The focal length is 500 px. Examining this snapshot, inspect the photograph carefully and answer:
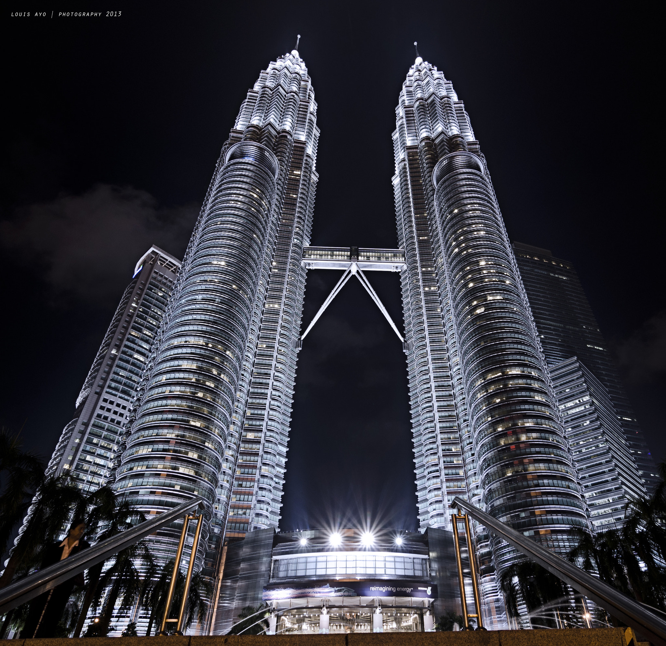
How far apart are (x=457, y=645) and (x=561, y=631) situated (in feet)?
4.67

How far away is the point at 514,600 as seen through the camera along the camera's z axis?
59.2 meters

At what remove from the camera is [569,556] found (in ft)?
168

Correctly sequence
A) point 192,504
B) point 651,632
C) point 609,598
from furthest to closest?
point 192,504 > point 609,598 > point 651,632

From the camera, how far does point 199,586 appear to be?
229ft

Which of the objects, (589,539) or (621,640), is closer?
(621,640)

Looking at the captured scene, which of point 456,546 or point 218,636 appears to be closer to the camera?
point 218,636

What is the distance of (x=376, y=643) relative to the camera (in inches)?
246

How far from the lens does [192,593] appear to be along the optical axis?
5125 centimetres

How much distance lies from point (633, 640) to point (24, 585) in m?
7.40

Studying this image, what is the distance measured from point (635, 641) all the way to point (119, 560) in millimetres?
39228

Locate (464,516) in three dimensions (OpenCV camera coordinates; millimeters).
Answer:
(3048, 4464, 11500)

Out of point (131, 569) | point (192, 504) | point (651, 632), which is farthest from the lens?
point (131, 569)

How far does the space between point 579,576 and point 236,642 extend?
4419 mm

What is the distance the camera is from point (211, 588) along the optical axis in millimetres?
69938

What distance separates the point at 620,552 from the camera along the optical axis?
129 feet

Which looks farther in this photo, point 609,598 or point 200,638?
point 200,638

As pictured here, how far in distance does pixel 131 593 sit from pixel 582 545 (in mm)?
37938

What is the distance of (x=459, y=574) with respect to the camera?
893 centimetres

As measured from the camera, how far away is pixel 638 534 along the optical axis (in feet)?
125

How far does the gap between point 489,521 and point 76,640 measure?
6.90 meters

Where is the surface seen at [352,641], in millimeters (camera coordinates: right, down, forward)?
(243, 4000, 6246)

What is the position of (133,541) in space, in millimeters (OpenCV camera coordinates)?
(-3374, 3701, 8414)
